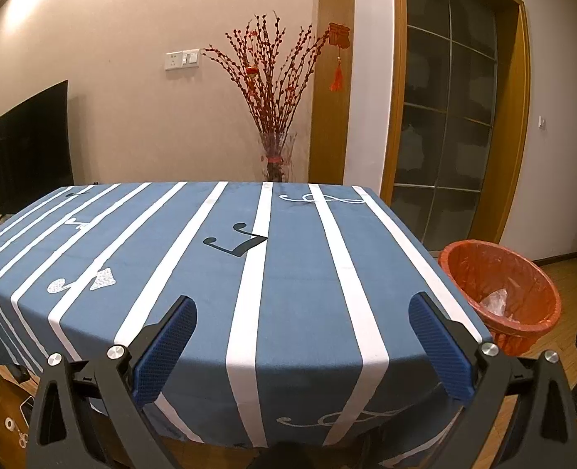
I want to know how far point (517, 198) is from the camera. 123.5 cm
I want to know how far point (486, 272) is from the camera. 45.6 cm
I want to know how far point (266, 247) is from the camera. 41.0 cm
I want to know how far point (445, 46) is from the camera. 102.8 cm
I want to know how far point (260, 332) is from the camera. 25.4 cm
I want to know how far point (234, 60) is from the camera. 89.5 cm
How far is point (387, 394) from where the picture was taken? 24.5 cm
Determine the distance from point (266, 247) to point (260, 332). 17.6 cm
